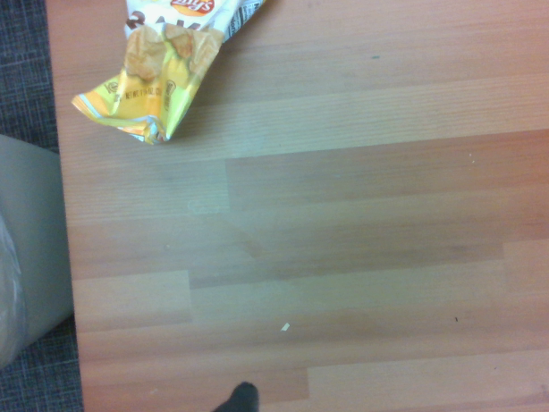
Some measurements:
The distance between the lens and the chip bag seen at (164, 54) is 37.2 centimeters.
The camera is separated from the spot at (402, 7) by 42.7 centimeters.
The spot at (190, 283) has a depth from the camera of 43.1 centimeters.
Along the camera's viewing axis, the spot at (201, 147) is 43.1 centimeters out.
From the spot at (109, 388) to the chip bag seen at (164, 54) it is 26.0 centimeters.
